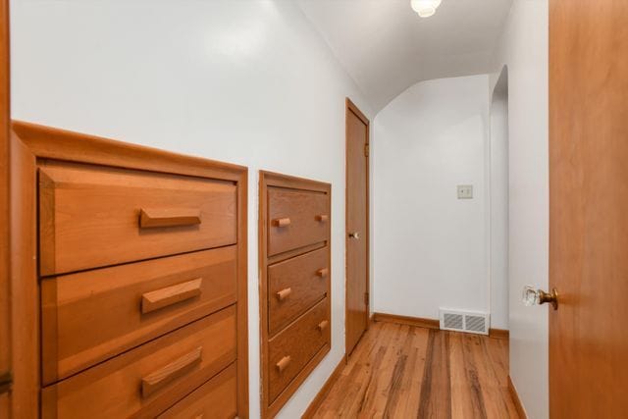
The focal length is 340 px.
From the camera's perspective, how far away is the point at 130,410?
0.79 meters

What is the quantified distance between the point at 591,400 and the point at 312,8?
1.87 m

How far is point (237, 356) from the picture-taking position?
1.19 m

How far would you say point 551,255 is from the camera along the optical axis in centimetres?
96

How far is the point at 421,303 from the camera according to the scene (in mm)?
3262

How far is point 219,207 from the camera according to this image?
3.58 feet

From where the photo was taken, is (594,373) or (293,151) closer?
(594,373)

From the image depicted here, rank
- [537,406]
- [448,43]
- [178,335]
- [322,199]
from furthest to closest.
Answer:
[448,43] > [322,199] > [537,406] > [178,335]

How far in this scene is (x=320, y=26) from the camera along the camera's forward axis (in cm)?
191

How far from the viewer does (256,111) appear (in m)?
1.33

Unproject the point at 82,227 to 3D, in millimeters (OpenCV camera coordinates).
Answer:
(-469, 36, 682)

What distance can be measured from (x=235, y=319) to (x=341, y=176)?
1.48 meters

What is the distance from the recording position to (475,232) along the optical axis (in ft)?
10.1

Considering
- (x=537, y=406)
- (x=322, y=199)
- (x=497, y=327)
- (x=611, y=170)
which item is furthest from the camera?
(x=497, y=327)

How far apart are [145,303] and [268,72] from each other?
103cm

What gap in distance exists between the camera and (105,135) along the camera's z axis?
2.43ft

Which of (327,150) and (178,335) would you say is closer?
(178,335)

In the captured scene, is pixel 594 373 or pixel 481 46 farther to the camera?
pixel 481 46

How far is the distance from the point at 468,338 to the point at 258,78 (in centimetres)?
281

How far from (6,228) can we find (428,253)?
323 cm

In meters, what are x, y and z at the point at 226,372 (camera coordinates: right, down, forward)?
(-0.29, 0.55, 1.13)

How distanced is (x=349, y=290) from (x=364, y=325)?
66 centimetres

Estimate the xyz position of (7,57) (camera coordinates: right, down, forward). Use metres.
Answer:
(-0.35, -0.17, 0.38)
